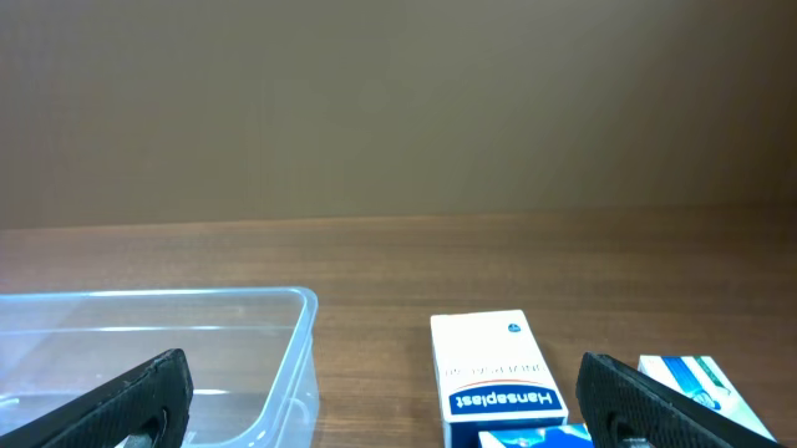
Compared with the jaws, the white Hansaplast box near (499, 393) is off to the right.
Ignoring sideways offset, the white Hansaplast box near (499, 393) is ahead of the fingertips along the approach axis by 0.129 m.
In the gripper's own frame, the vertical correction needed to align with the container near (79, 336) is 0.143 m down.
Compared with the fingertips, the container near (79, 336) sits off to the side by 0.252 m left.
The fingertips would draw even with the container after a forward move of 0.178 m.
